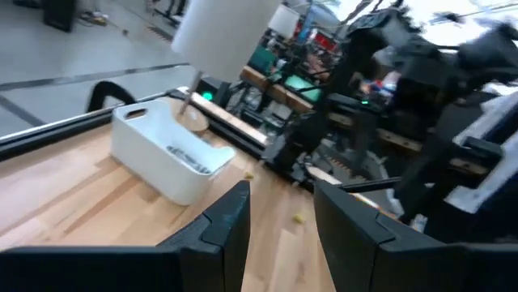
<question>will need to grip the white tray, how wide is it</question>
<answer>Approx. 7.6 inches.</answer>
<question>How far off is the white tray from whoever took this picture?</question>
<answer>Approx. 16.1 inches.</answer>
